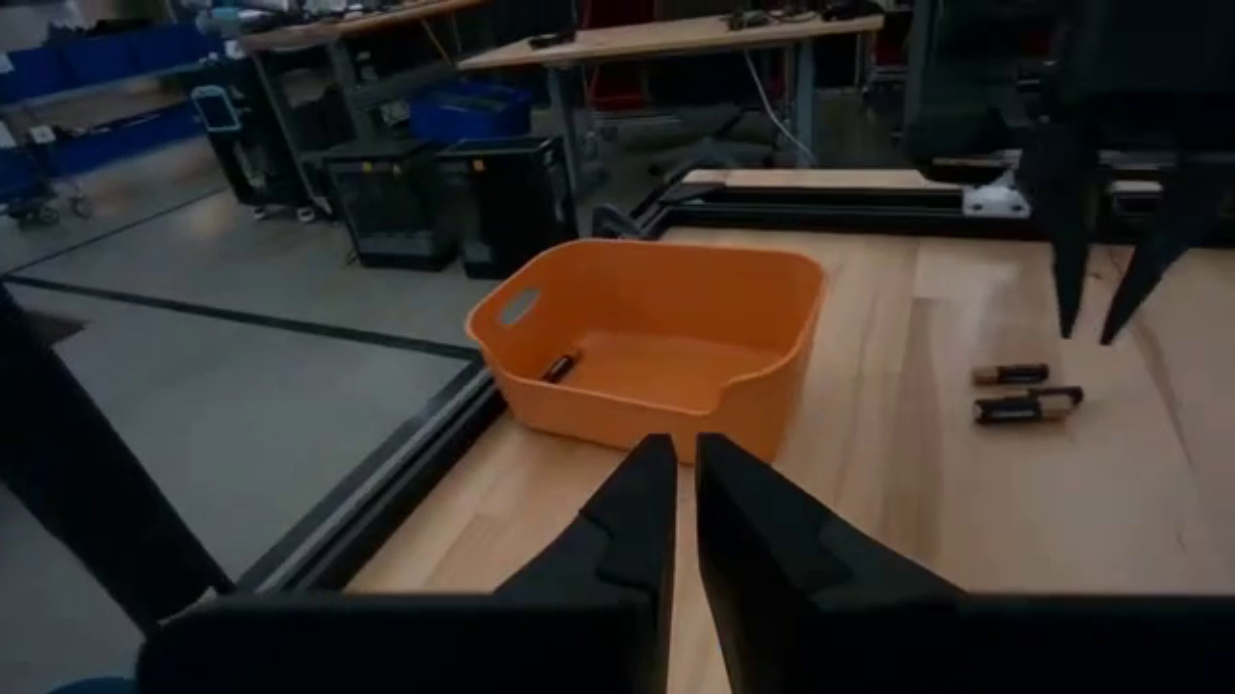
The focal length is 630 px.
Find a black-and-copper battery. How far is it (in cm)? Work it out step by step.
Pixel: (1023, 407)
Endpoints: (973, 409), (1071, 409)
Size in pixels = 1071 - 973 = 98 px
Real size ≈ 5.2 cm
Distance from the camera = focal length · real size / size in pixels = 630 · 5.2 / 98 = 33.4 cm
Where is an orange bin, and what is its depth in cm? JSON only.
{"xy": [680, 320], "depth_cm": 46.7}
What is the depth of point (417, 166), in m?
2.644
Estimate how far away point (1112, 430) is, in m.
0.340
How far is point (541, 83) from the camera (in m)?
3.586
